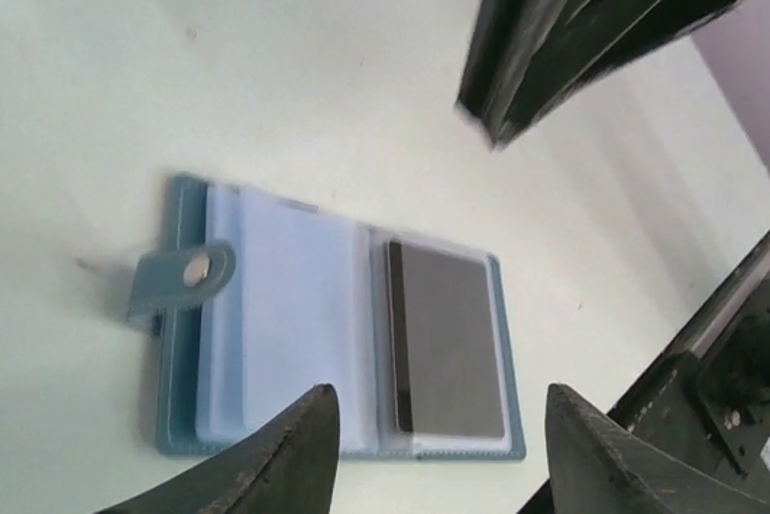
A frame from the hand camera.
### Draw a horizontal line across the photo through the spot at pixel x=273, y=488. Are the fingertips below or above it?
The fingertips appear above the spot at pixel x=273, y=488 in the photo.

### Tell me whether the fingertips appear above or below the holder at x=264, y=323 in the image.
In the image, the fingertips are below the holder at x=264, y=323.

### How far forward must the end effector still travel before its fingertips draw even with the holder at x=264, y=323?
Moving straight along its axis, the tool tip reaches the level of the holder at x=264, y=323 after 6.1 cm.

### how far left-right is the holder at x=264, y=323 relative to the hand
The left-right offset of the holder at x=264, y=323 with respect to the end effector is 6.4 cm to the left.

